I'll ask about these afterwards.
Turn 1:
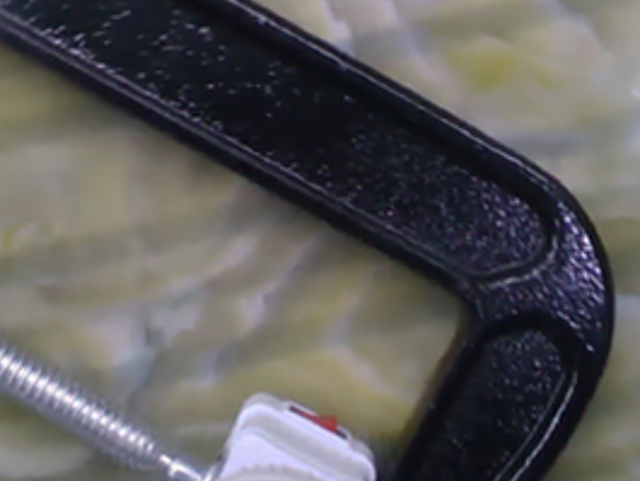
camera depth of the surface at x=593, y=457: 32.7 centimeters.
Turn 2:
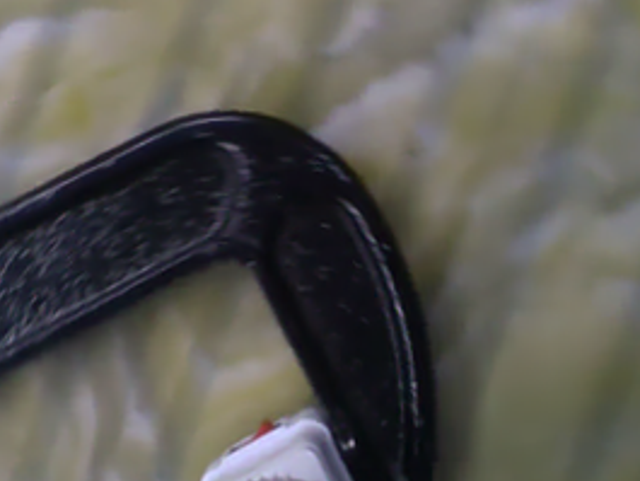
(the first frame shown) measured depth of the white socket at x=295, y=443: 29.9 centimeters.
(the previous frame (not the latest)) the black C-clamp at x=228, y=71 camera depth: 30.9 centimeters.
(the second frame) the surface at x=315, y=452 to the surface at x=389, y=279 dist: 5.5 centimeters.
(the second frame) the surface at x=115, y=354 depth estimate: 33.8 centimeters.
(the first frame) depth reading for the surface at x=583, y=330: 30.9 centimeters.
